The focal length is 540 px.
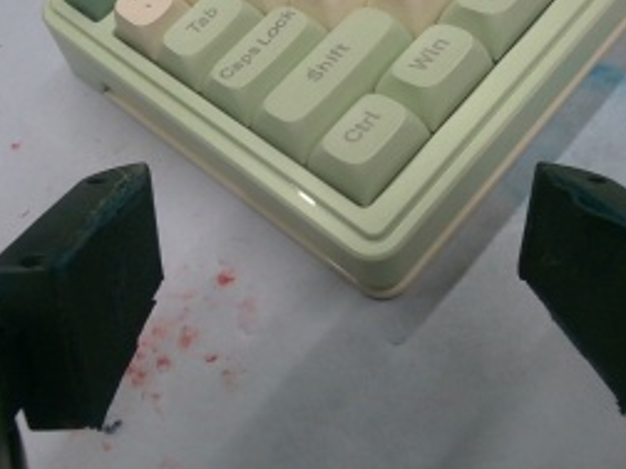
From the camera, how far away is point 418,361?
11.9 centimetres

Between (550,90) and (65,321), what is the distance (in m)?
0.11

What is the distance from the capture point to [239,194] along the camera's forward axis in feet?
0.49

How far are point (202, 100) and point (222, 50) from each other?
0.047ft

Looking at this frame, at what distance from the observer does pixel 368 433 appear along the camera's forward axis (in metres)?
0.12

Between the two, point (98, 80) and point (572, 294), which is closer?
point (572, 294)

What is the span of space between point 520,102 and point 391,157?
0.03m

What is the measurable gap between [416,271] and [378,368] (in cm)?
2.4

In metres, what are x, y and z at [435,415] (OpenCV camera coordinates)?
(0.026, 0.038, 0.114)

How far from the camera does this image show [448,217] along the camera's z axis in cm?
12.2

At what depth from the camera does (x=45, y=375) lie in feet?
0.24

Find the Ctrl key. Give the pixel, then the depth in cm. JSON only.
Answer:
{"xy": [366, 142], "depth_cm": 11.3}

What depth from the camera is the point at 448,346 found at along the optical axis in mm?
119

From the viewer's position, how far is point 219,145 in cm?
13.2

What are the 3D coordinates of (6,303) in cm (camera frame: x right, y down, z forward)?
(-4.1, 0.9, 7.2)

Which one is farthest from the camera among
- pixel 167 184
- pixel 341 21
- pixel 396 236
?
pixel 167 184

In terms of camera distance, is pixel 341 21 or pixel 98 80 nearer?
pixel 341 21

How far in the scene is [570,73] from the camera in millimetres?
129
